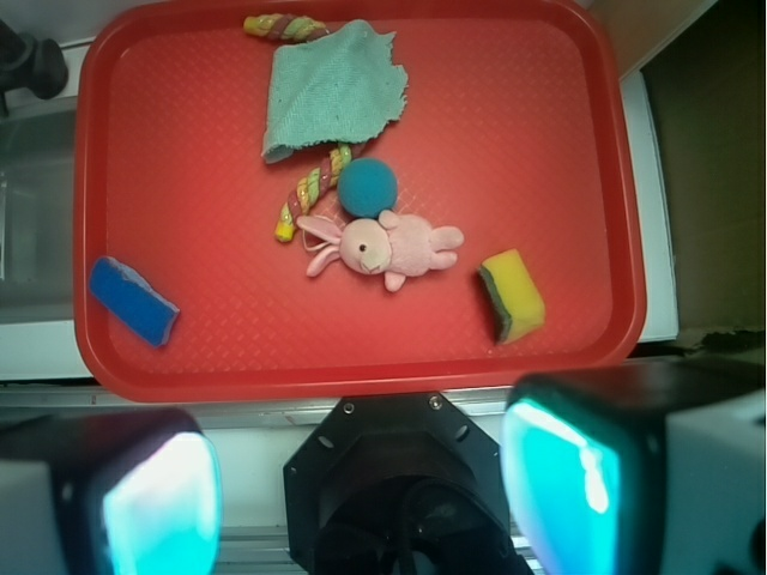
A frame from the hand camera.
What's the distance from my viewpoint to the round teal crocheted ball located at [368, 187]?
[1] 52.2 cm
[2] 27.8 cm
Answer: 2
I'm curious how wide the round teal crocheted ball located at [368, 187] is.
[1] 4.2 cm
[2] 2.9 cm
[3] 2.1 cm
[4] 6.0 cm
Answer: 1
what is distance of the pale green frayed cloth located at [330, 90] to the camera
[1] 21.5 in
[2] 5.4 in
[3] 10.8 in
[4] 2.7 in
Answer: 3
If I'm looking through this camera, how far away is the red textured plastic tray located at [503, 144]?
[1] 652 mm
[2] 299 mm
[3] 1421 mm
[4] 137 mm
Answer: 2
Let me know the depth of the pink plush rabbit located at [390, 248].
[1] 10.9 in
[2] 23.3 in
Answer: 1
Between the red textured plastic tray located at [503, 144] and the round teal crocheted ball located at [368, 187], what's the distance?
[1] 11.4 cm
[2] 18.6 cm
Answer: 1
